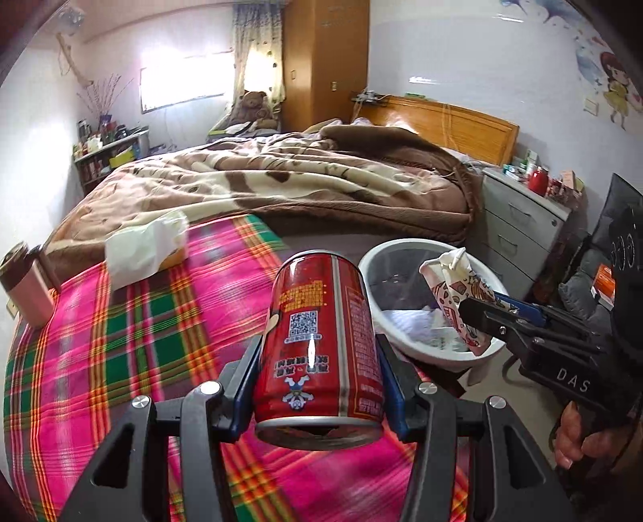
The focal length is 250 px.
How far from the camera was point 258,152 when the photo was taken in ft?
3.696

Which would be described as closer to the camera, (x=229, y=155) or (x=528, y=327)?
(x=528, y=327)

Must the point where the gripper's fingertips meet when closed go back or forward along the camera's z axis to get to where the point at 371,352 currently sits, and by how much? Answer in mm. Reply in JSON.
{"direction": "back", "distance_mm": 41}

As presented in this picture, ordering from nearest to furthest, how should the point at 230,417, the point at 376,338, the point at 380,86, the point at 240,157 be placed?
the point at 230,417
the point at 376,338
the point at 240,157
the point at 380,86

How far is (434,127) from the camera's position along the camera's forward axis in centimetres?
122.3

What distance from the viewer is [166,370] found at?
0.677 ft

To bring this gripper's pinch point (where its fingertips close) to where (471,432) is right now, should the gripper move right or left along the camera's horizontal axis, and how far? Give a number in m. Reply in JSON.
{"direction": "right", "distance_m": 0.052}

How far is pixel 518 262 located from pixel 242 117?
8.169 feet

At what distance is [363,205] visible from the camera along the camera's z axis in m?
0.597

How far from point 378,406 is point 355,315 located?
3.7 cm

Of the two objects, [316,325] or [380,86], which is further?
[380,86]

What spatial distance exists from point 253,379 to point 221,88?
2799mm

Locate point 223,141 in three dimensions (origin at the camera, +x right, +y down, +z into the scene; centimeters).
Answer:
(-61.8, -89.1, 136.0)

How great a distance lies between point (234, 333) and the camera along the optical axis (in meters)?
0.249

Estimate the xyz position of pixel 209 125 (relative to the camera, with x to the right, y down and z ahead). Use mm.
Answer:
(-1109, -1562, 2015)

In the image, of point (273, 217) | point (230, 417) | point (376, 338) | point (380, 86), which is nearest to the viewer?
point (230, 417)

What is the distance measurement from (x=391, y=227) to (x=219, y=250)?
44.0 cm

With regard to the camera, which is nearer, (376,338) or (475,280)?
(376,338)

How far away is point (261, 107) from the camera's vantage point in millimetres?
2006

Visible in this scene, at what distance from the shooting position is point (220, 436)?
6.2 centimetres

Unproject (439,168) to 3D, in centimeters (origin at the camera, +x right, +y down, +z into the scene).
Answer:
(50.9, -46.0, 88.0)

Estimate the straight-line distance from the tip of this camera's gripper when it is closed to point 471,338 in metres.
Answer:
0.104

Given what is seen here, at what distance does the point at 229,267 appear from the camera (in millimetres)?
333

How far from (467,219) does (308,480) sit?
83.6cm

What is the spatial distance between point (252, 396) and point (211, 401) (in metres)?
0.017

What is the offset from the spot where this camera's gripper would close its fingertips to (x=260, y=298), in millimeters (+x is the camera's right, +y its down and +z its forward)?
(-68, -9, 159)

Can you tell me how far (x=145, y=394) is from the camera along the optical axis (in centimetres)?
18.2
